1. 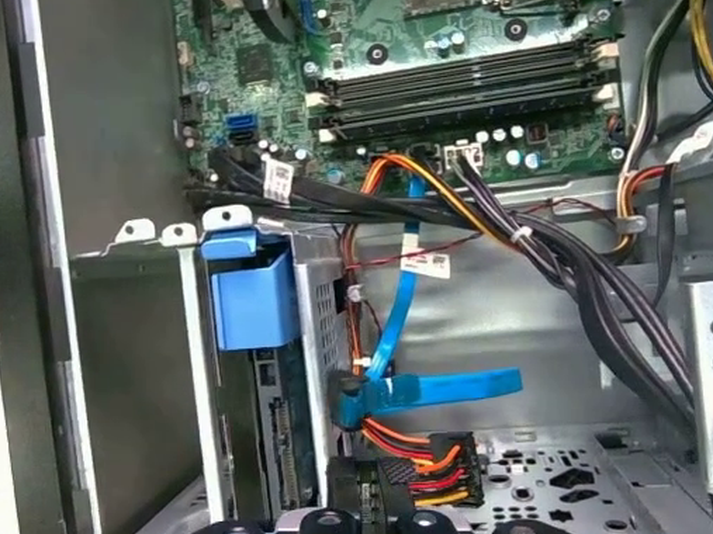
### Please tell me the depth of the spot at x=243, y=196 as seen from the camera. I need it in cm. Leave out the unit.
26.9

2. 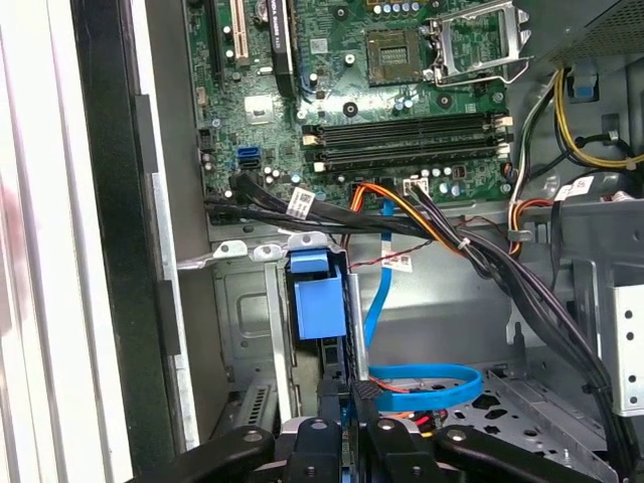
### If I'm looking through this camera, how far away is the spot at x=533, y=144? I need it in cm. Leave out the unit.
32.5

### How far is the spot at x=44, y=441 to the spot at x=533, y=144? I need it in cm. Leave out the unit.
48.3

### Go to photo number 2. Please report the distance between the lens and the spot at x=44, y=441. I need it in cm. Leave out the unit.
34.0

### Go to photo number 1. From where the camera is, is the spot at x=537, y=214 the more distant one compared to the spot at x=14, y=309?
yes

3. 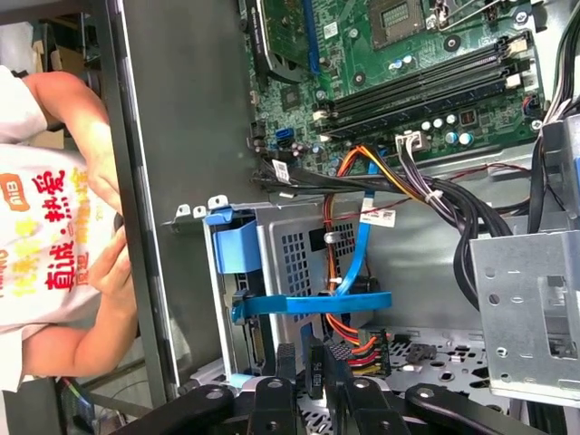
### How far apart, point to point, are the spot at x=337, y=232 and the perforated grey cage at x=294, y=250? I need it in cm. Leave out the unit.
5.0

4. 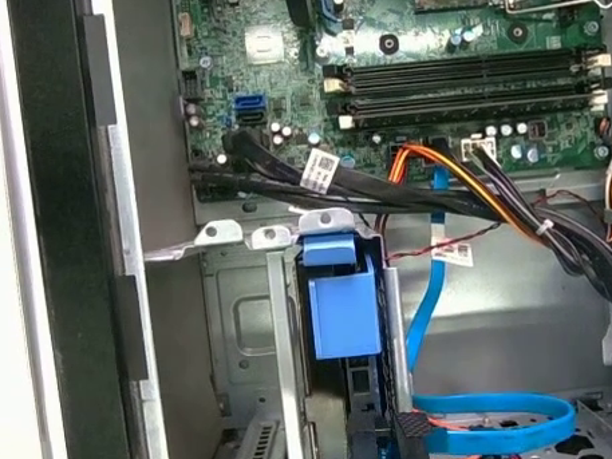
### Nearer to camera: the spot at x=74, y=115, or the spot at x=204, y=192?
spot at x=74, y=115

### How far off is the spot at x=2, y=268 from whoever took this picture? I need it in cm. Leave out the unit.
15.6

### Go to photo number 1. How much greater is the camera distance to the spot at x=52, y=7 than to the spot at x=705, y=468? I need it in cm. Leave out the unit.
4.1

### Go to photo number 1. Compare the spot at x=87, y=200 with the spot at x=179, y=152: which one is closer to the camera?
spot at x=87, y=200

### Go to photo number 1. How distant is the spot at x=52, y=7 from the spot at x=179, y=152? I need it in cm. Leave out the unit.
12.1

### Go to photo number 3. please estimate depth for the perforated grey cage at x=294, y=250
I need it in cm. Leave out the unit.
24.2

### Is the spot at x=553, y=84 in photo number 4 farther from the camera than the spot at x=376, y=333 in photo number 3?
yes

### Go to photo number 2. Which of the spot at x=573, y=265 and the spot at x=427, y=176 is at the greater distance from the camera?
spot at x=427, y=176

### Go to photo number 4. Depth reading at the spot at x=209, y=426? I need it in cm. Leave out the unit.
29.2

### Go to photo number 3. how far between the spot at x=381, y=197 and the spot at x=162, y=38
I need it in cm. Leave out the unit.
21.0

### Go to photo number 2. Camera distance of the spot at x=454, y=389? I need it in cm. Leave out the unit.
17.2

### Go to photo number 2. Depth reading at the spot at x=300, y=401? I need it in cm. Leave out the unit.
18.5

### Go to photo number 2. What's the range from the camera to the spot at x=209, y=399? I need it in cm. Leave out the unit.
26.0

